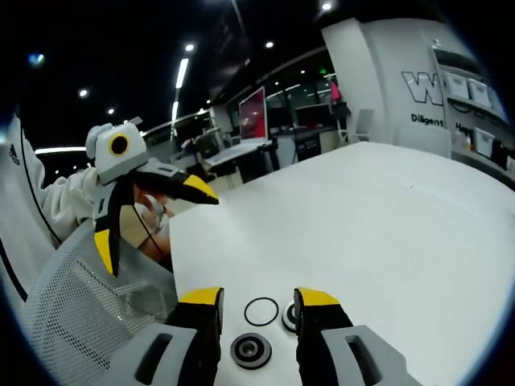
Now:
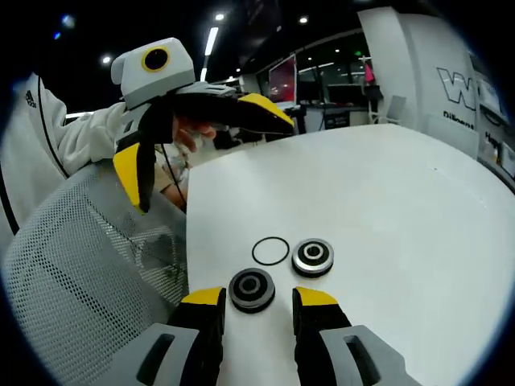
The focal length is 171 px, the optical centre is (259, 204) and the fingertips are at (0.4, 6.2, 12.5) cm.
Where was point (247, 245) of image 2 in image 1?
[239, 308]
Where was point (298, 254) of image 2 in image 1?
[287, 314]
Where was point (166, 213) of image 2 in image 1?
[150, 271]
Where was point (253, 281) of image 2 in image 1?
[251, 345]
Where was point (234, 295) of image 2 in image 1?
[236, 357]
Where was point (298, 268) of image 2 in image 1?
[290, 328]
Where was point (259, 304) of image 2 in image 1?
[260, 362]
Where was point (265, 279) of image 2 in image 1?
[262, 342]
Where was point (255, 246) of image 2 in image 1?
[246, 308]
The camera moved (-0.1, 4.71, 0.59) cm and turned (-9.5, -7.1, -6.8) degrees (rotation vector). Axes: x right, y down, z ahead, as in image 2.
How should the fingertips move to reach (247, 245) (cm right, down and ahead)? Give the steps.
Same point in image 1: (239, 308)
Lens distortion: too large to triangulate
Depth by eye ≈ 20.7 cm
Right of the camera = (x - centre x) * depth / focal length = (247 - 259) * 20.7 / 171 = -1.5 cm
Down from the camera = (y - centre y) * depth / focal length = (245 - 204) * 20.7 / 171 = 5.0 cm
From the fingertips = (right, down, depth) - fingertips = (-1.5, 5.0, 20.7) - (0.4, 6.2, 12.5) = (-1.9, -1.2, 8.2) cm
Between the fingers? no
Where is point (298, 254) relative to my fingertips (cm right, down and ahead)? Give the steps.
Same point in image 1: (287, 314)
Lens distortion: too large to triangulate
Depth by eye ≈ 16.0 cm
Right of the camera ≈ 3.8 cm
Down from the camera ≈ 4.9 cm
From the fingertips = (right, down, depth) - fingertips = (3.8, 4.9, 16.0) - (0.4, 6.2, 12.5) = (3.4, -1.3, 3.5) cm
Between the fingers? no
